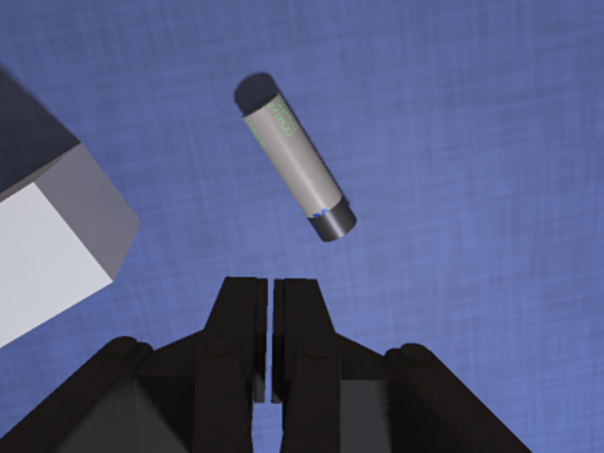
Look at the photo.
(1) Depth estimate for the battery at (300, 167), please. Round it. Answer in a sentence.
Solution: Looking through the camera, the battery at (300, 167) is about 0.23 m away.
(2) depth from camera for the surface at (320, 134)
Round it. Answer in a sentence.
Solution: As far as I can tell, the surface at (320, 134) is 0.25 m from the camera.
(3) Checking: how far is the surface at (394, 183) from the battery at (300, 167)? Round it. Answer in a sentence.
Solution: The 3D distance between the surface at (394, 183) and the battery at (300, 167) comes to 0.05 m.
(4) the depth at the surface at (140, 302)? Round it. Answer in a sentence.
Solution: The z-distance from the camera to the surface at (140, 302) is 0.27 m.
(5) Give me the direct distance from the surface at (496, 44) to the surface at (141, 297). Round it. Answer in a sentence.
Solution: The distance separating the surface at (496, 44) and the surface at (141, 297) is roughly 0.19 m.
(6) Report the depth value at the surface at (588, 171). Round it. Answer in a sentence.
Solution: The photo places the surface at (588, 171) at a depth of 0.26 m.
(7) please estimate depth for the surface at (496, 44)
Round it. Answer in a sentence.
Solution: The camera depth at the surface at (496, 44) is 0.24 m.
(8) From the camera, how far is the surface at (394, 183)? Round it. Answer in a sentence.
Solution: Along the camera's viewing axis, the surface at (394, 183) is 0.26 m out.
